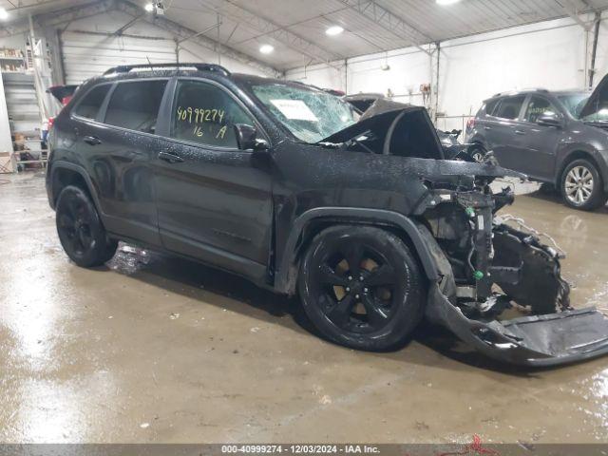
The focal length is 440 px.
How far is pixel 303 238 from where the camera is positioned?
8.72ft

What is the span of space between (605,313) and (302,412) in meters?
2.40

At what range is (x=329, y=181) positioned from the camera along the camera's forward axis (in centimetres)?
254

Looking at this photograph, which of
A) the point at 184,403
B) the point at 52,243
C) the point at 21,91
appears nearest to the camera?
the point at 184,403

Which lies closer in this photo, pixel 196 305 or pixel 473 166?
pixel 473 166

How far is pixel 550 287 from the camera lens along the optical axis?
2.89 metres

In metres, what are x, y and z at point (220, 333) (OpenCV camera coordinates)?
(-0.53, 0.68, 2.83)

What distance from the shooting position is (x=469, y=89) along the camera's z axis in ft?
47.3

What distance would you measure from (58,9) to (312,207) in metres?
17.6

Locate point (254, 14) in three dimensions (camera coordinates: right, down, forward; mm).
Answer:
(-1840, -7870, 16359)

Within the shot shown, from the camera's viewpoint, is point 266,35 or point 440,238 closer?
point 440,238

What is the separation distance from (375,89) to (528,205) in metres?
12.0

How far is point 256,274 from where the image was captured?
2824 mm

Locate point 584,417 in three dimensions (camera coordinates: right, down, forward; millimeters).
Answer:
(1262, 852, 1993)

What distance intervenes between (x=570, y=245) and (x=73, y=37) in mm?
18326

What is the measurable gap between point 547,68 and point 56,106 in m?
15.5

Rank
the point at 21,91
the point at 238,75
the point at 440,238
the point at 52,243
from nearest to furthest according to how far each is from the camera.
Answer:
1. the point at 440,238
2. the point at 238,75
3. the point at 52,243
4. the point at 21,91

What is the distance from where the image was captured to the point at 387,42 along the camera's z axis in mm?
16234

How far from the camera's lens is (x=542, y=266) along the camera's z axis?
113 inches

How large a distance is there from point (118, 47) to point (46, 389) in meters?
18.6

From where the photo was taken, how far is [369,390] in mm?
2193

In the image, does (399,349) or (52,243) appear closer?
(399,349)

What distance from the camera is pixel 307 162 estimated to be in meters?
2.60
